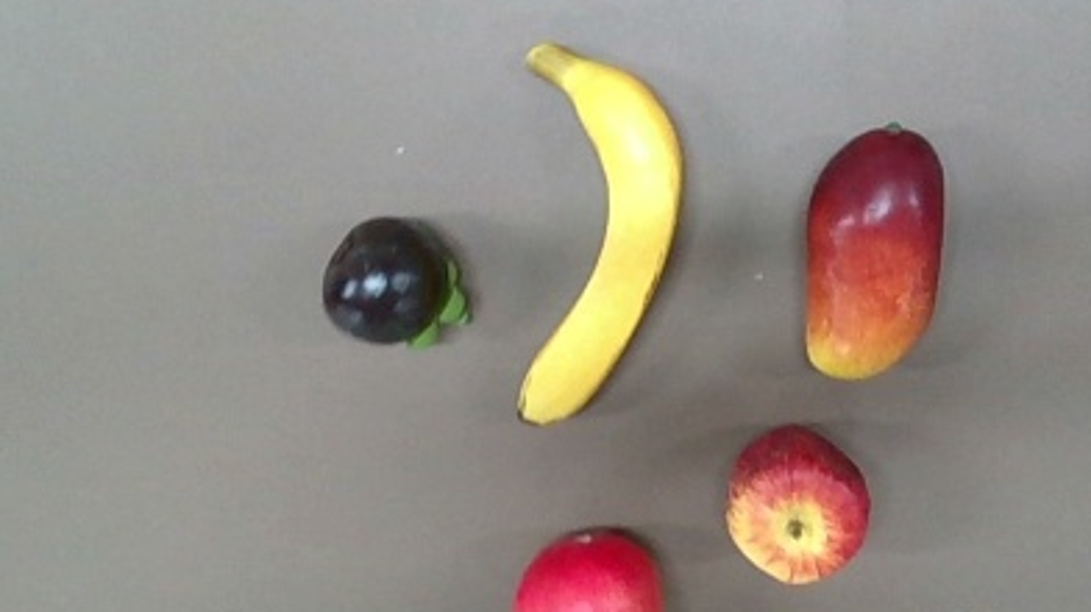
Input: Someone behind the camera is looking at the apple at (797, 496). Which way should they turn their head to see the banana, right or left?
Output: Left
Input: Asked to hand over the left-hand one of the two as seen in the picture, which would you give, the banana or the apple?
Output: The banana
Input: If your eyes travel down the frame, which of the apple or the banana is the final one they meet?
Output: The apple
Input: With a gradient filter shading the upper part of the frame, which of the apple or the banana receives heavier shading?
Output: The banana
